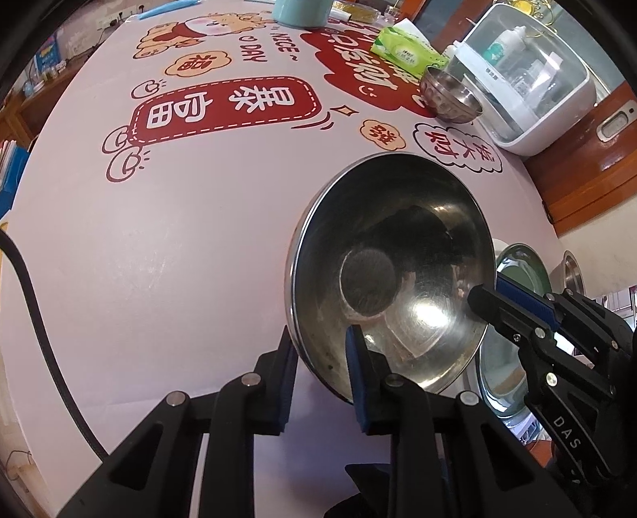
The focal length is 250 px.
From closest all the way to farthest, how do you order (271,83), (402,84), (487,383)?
(487,383), (271,83), (402,84)

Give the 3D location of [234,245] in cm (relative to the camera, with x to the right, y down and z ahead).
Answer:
(-5.9, -1.0, 16.8)

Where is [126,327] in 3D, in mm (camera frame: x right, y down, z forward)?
(-132, 45, 128)

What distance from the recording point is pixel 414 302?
0.467 feet

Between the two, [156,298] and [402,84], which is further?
[402,84]

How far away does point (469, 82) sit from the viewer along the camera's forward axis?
332 mm

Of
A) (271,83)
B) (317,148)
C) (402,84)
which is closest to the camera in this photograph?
(317,148)

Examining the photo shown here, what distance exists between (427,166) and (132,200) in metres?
0.21

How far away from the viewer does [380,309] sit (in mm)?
143

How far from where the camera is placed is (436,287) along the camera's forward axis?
14.0 cm

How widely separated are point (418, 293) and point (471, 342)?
1.81 inches

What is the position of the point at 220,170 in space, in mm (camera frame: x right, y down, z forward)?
(-80, -73, 184)

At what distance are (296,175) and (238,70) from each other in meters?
0.19

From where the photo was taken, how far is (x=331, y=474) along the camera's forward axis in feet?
0.43

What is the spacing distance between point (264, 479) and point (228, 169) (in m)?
0.24

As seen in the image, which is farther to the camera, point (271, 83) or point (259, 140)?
point (271, 83)

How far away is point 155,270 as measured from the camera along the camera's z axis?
147 millimetres

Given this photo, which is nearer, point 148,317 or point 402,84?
point 148,317

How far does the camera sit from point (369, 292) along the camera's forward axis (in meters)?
0.14

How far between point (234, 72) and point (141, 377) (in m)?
0.33

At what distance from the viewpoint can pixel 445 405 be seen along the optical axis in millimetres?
64

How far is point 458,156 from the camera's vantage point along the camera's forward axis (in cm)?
28.6

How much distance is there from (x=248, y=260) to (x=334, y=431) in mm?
135
